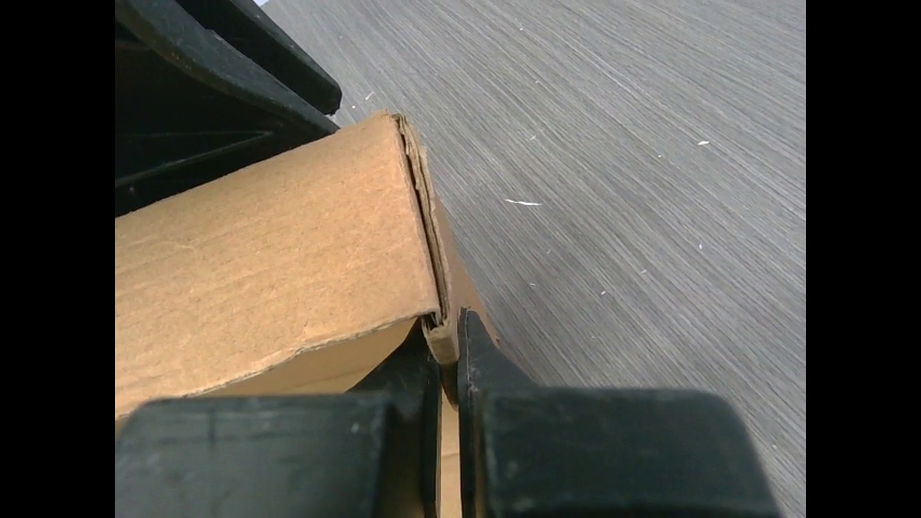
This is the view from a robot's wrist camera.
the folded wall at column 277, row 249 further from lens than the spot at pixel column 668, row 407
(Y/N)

Y

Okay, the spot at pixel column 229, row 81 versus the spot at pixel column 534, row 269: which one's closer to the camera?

Between the spot at pixel column 229, row 81 and the spot at pixel column 534, row 269, the one more in the foreground is the spot at pixel column 229, row 81.

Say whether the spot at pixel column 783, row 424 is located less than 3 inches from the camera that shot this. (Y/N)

N

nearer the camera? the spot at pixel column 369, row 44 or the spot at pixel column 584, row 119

Depth-wise, of the spot at pixel column 369, row 44 and the spot at pixel column 584, row 119, the nearer is the spot at pixel column 584, row 119.

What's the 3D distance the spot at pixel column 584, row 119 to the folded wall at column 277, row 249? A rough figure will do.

The distance from the spot at pixel column 584, row 119 to the folded wall at column 277, row 249 is 11 inches.

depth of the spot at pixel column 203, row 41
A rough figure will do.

The image puts the spot at pixel column 203, row 41 at a depth of 4 inches.

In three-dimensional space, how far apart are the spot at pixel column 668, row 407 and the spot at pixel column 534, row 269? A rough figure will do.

A straight line from the spot at pixel column 668, row 407 to the spot at pixel column 534, row 269 would be 9 inches long.

